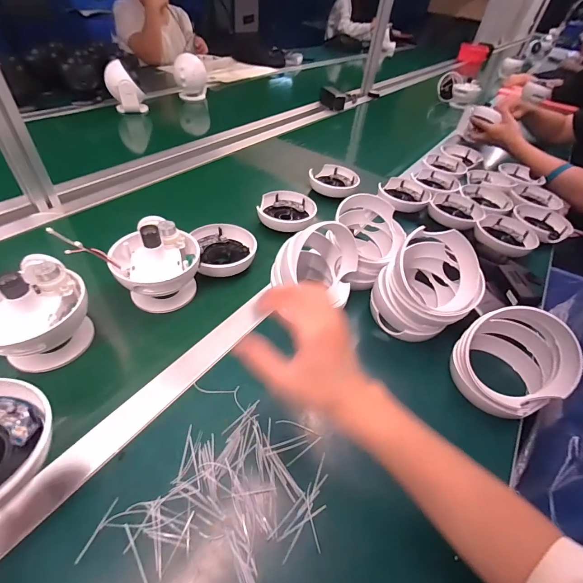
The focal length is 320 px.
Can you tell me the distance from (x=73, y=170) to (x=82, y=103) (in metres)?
0.224

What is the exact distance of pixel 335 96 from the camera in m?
1.222

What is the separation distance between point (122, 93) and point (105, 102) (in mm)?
172

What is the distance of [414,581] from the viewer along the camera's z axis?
0.288 metres

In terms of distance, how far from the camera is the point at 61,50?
1.135 meters

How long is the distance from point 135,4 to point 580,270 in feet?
7.138

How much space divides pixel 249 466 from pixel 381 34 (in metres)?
1.690

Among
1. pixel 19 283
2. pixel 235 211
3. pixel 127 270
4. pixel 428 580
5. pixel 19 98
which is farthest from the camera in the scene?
pixel 19 98

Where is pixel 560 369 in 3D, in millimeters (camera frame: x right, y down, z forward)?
(315, 92, 374)

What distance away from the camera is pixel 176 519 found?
29.1 centimetres

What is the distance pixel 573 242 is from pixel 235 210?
43.65 inches

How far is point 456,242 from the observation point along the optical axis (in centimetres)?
44.0

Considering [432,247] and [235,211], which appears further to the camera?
[235,211]

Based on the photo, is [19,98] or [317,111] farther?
[317,111]

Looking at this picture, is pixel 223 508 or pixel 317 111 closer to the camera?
pixel 223 508

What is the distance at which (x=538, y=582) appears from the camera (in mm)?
221

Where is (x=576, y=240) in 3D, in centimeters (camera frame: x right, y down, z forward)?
(93.2, -16.8, 104.4)

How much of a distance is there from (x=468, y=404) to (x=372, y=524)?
191 millimetres

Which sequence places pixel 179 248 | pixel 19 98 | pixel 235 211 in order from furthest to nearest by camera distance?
pixel 19 98 > pixel 235 211 > pixel 179 248

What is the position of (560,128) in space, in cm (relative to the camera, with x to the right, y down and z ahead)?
(96.7, -58.7, 114.7)

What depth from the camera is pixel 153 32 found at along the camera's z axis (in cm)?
149.0

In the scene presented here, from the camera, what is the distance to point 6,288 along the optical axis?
34.0 cm

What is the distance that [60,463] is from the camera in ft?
1.107
